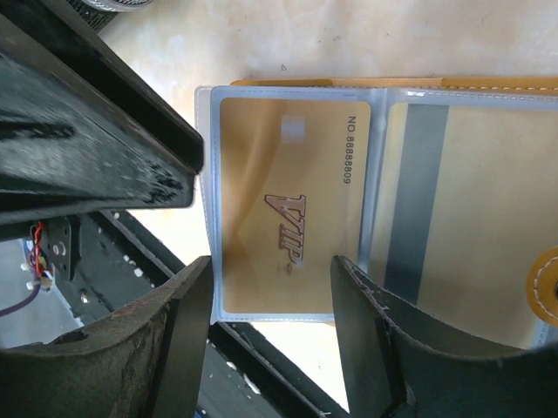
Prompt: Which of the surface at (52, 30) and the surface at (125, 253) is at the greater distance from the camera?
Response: the surface at (125, 253)

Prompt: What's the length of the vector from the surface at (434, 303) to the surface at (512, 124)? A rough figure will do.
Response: 6 cm

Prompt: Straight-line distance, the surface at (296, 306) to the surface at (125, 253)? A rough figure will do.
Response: 19 cm

